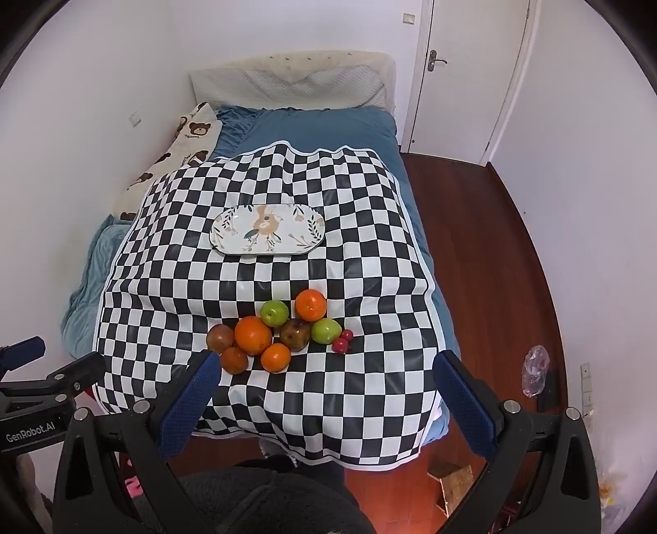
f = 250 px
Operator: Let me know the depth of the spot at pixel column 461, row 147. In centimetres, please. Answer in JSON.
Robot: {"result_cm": 187.1}
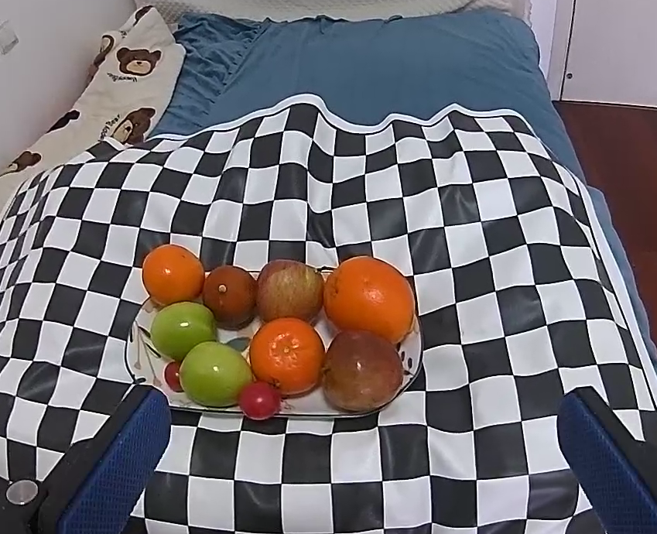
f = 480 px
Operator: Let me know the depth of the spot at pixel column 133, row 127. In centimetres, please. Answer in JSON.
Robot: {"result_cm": 130.2}
